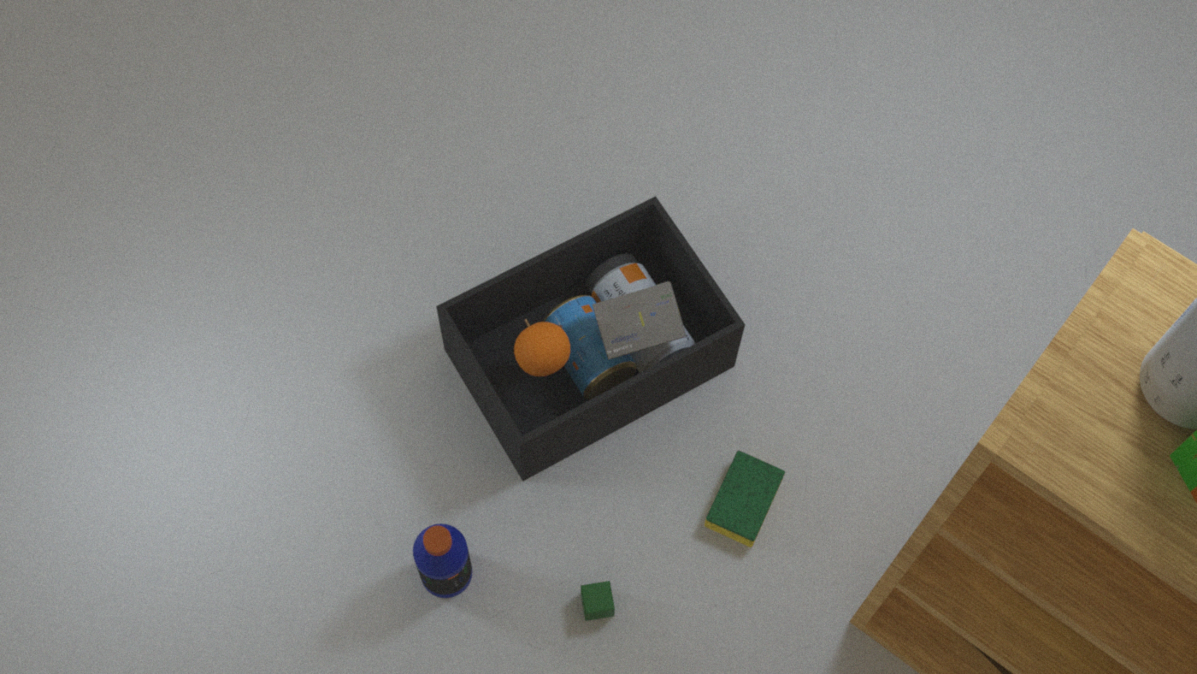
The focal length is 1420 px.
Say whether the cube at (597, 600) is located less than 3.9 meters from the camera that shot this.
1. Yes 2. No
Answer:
1. Yes
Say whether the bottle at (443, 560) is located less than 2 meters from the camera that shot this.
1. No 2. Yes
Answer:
2. Yes
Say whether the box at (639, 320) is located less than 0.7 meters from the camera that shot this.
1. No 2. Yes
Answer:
1. No
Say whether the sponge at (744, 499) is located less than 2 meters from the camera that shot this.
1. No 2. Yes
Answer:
2. Yes
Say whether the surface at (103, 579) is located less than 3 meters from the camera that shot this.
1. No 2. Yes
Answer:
2. Yes
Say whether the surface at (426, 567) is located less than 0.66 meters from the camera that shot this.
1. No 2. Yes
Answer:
1. No
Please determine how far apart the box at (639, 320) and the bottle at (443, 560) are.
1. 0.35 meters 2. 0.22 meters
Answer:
1. 0.35 meters
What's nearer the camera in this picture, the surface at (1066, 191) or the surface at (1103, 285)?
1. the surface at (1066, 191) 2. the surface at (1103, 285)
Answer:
2. the surface at (1103, 285)
